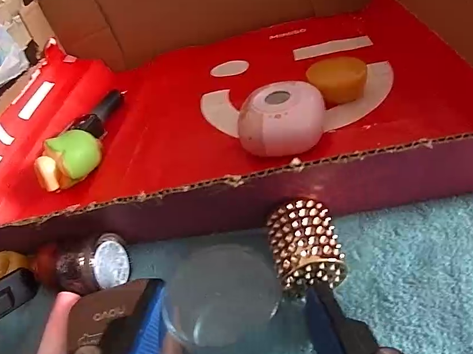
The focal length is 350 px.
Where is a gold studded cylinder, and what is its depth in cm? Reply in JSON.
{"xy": [306, 246], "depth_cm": 11.8}
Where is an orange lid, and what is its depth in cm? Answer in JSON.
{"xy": [337, 80], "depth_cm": 18.9}
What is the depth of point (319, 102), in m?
0.175
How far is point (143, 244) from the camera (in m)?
0.172
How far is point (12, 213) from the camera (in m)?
0.225
